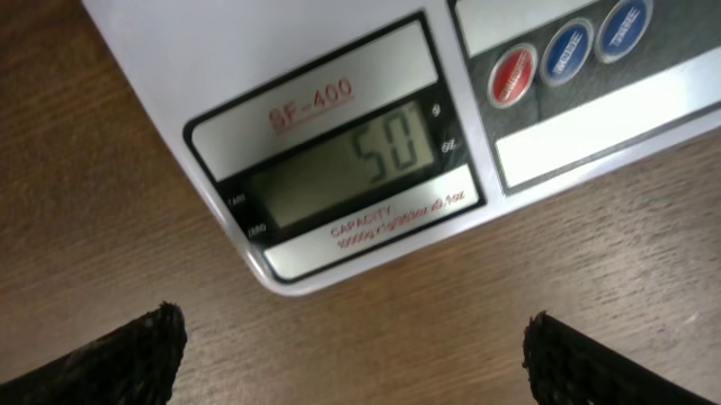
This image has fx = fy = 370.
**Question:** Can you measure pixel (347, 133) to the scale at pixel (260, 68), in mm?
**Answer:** 27 millimeters

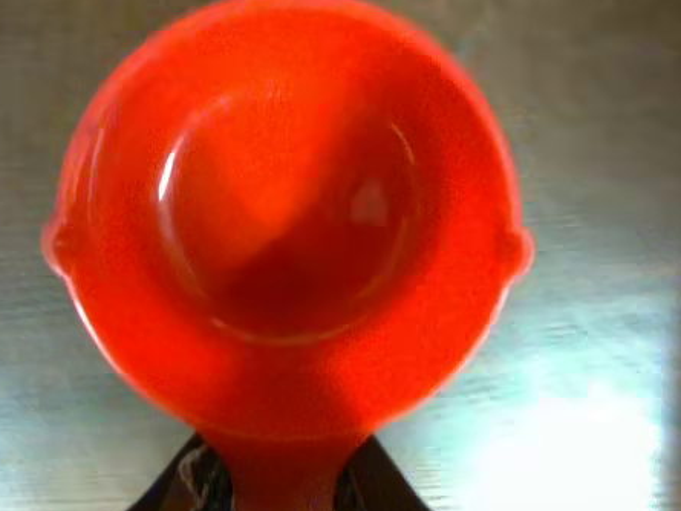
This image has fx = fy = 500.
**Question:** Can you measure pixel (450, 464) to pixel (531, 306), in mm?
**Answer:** 37 millimeters

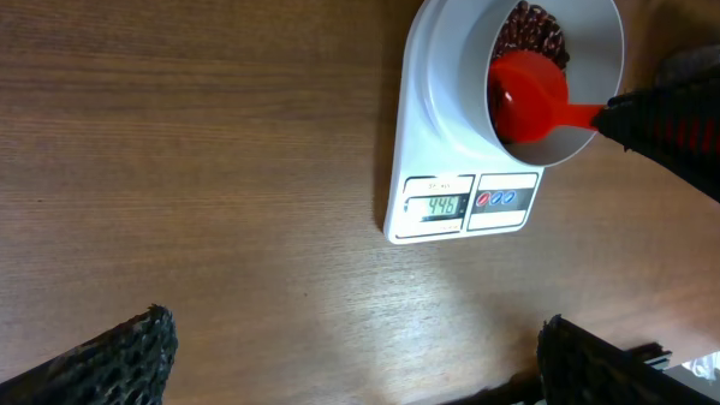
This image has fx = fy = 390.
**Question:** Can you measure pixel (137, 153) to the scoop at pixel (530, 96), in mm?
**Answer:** 246 millimeters

